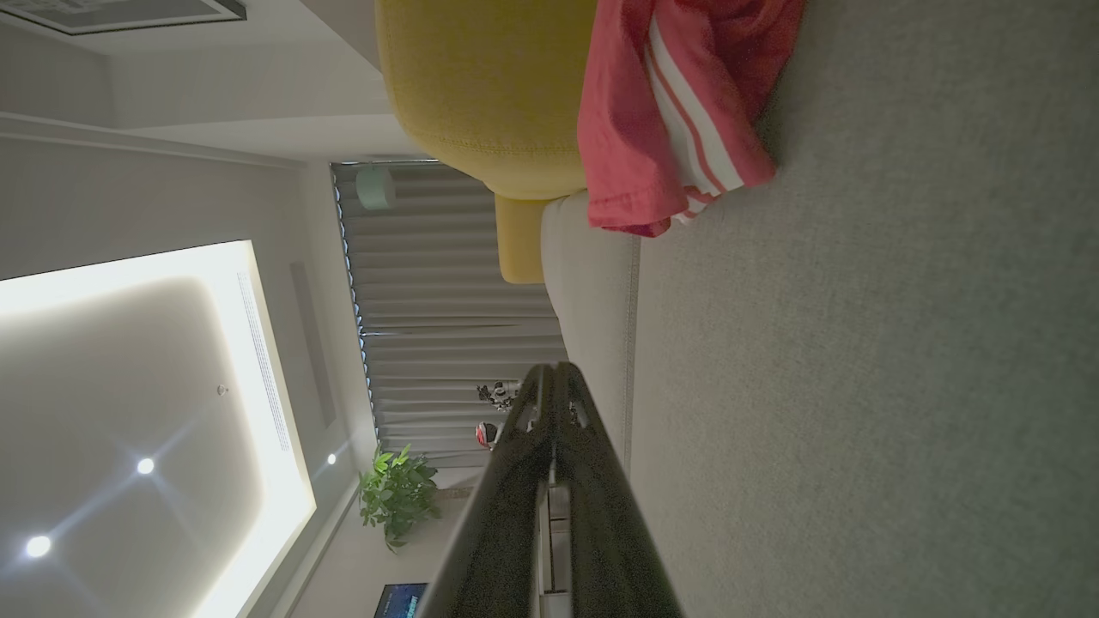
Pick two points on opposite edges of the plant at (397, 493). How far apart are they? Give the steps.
True size ≈ 67.5 cm
Edge pixels: (363, 521), (429, 467)
Apparent size = √((429 - 363)² + (521 - 467)²) = 85 px
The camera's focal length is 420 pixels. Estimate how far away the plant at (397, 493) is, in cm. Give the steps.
Distance from the camera = focal length × true size / apparent size = 420 × 67.5 / 85 = 333.5 cm
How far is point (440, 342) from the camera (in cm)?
411.2
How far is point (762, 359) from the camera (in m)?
0.20
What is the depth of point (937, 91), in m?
0.11
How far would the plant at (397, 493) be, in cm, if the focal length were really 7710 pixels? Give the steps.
Distance from the camera = focal length × true size / apparent size = 7710 × 67.5 / 85 = 6122.6 cm
